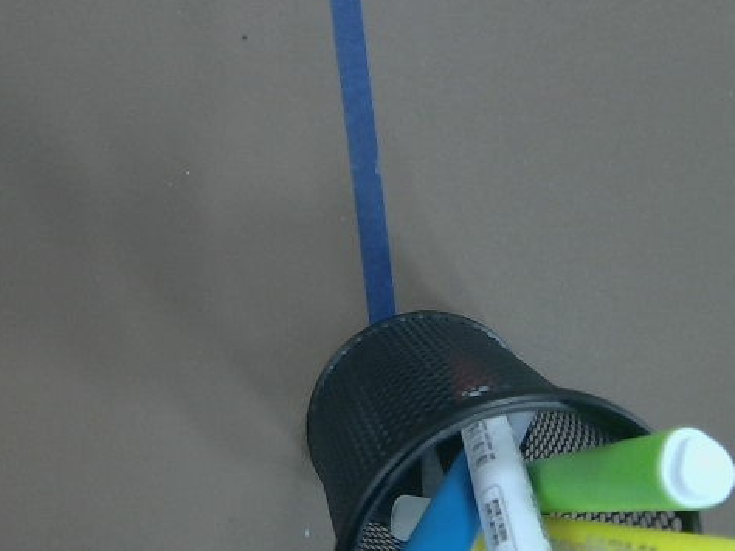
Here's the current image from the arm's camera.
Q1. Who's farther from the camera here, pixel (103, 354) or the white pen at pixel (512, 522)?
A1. Pixel (103, 354)

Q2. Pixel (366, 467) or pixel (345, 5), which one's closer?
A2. Pixel (366, 467)

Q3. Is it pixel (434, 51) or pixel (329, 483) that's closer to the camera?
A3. Pixel (329, 483)

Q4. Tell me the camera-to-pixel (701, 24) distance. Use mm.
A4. 253 mm

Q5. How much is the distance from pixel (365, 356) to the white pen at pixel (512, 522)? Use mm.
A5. 80 mm

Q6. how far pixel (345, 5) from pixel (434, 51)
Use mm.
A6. 33 mm

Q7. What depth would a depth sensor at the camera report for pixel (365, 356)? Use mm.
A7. 232 mm

